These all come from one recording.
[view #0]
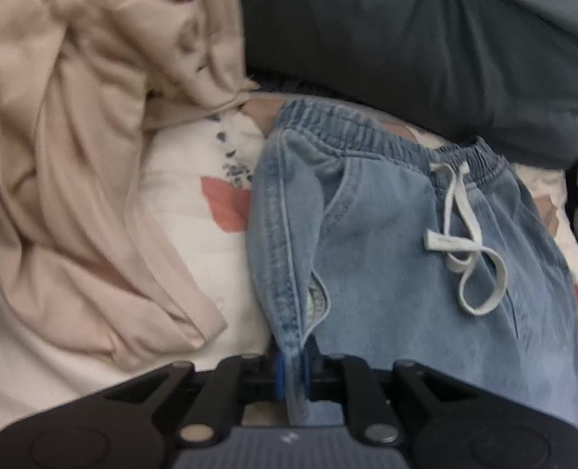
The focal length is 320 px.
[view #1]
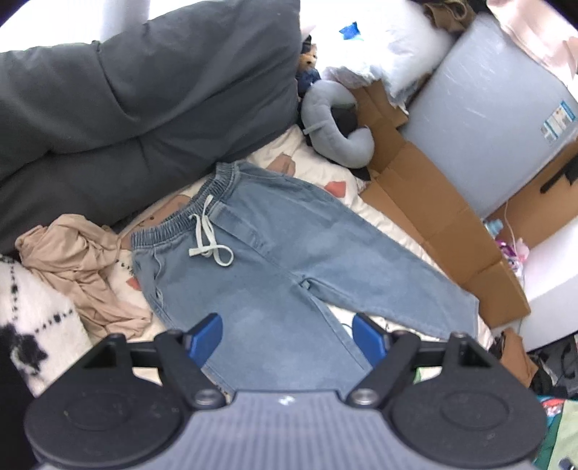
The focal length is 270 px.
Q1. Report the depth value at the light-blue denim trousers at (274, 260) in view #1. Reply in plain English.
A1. The depth of the light-blue denim trousers at (274, 260) in view #1 is 59.7 centimeters.

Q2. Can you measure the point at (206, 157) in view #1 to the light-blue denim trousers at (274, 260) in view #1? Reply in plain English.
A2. A straight line from the point at (206, 157) in view #1 to the light-blue denim trousers at (274, 260) in view #1 would be 29.8 centimeters long.

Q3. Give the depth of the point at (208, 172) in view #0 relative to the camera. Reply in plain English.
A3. Judging by eye, the point at (208, 172) in view #0 is 18.7 centimeters from the camera.

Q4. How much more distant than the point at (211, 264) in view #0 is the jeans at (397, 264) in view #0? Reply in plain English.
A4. The difference in camera distance, the jeans at (397, 264) in view #0 minus the point at (211, 264) in view #0, is 4.1 centimeters.

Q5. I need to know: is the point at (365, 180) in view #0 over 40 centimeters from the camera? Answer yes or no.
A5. no

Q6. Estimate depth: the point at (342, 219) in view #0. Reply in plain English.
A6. Seen from the camera, the point at (342, 219) in view #0 lies at a depth of 18.0 centimeters.

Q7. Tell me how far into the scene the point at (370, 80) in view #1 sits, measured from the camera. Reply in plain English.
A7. The distance between the lens and the point at (370, 80) in view #1 is 68.7 centimeters.

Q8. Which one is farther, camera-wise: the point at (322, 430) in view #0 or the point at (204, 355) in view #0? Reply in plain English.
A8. Of the point at (322, 430) in view #0 and the point at (204, 355) in view #0, the more distant from the viewpoint is the point at (204, 355) in view #0.

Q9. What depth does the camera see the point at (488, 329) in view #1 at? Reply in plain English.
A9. The distance from the camera to the point at (488, 329) in view #1 is 73.4 centimeters.

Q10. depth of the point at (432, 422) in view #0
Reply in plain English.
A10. The photo places the point at (432, 422) in view #0 at a depth of 5.7 centimeters.

